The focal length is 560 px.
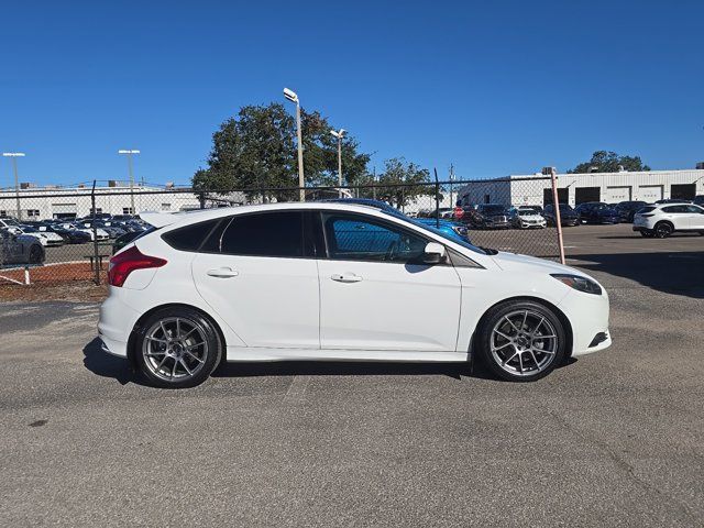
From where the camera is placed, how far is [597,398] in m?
4.52

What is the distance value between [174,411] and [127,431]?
0.43 metres

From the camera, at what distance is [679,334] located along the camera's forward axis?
256 inches

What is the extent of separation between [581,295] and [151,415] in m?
3.72

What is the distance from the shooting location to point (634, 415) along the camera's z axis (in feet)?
13.7

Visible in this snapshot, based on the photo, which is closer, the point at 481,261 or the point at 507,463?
the point at 507,463

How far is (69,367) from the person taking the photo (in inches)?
228

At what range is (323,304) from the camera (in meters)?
4.84

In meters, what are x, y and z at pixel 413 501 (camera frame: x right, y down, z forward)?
(0.33, 1.30, 3.07)

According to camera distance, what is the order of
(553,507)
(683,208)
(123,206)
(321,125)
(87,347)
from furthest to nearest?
(123,206) → (321,125) → (683,208) → (87,347) → (553,507)

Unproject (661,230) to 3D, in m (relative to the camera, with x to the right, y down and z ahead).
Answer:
(13.54, -1.47, 24.48)

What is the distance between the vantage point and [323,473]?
3404 mm

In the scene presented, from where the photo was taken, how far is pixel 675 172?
202ft

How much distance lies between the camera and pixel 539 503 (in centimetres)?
301

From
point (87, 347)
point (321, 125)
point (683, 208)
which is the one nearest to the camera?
point (87, 347)

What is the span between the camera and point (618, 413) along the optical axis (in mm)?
4215

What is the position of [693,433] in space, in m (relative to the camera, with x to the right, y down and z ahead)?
(2.32, 1.15, 3.80)

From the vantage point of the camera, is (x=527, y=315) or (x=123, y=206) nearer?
(x=527, y=315)

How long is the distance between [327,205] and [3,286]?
10171mm

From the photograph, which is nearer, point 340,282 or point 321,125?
point 340,282

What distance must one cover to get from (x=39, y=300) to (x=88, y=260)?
9.53 meters

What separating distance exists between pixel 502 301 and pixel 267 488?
259cm

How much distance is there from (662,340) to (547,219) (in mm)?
31985
